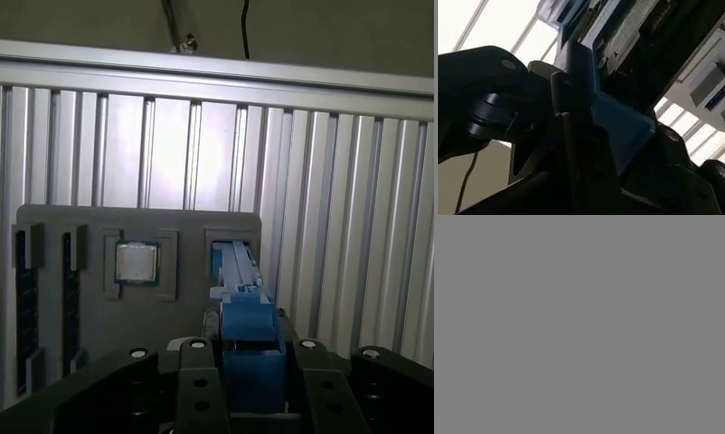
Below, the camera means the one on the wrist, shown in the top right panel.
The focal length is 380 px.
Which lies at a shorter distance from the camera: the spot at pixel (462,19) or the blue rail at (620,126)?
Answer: I'd say the blue rail at (620,126).
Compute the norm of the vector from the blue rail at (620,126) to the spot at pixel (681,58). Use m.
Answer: Around 0.033 m.
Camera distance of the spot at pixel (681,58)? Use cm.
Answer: 13.0 cm from the camera.
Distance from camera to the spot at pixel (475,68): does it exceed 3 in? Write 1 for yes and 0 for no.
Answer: 1
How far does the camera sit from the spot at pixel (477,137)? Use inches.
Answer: Maybe 4.2 in.
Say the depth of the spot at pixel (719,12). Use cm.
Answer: The camera is 12.2 cm from the spot at pixel (719,12).
